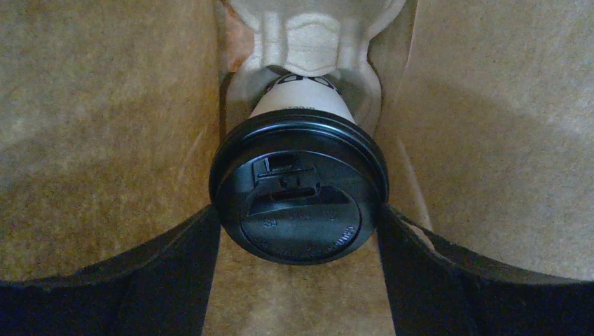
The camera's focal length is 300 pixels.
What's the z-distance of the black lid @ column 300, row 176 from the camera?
12.6 centimeters

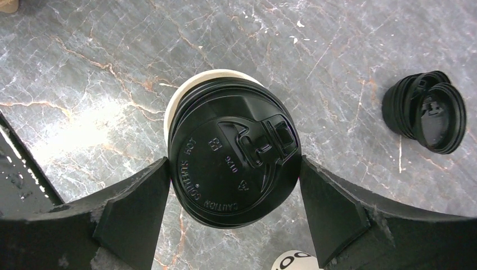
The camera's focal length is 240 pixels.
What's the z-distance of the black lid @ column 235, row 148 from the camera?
13.8 centimeters

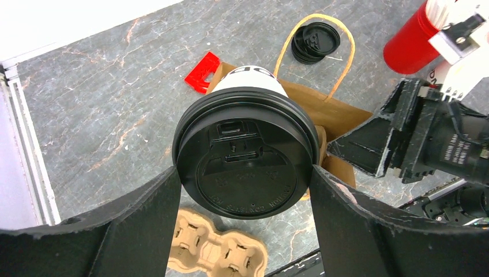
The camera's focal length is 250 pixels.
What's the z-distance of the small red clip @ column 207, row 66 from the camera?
60.2 centimeters

